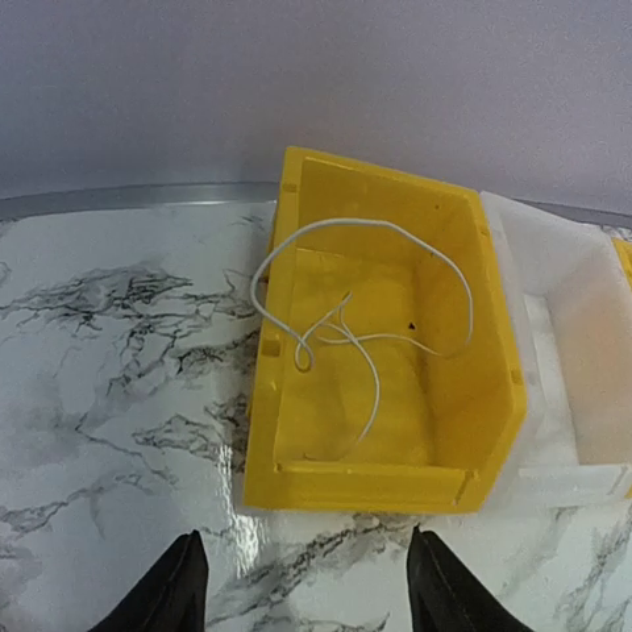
The left/right displacement of the yellow bin near (348, 485) relative to the tool tip is 19mm right.
Only counting the approach direction, the yellow bin near (348, 485) is forward of the fingertip plane by 79mm.
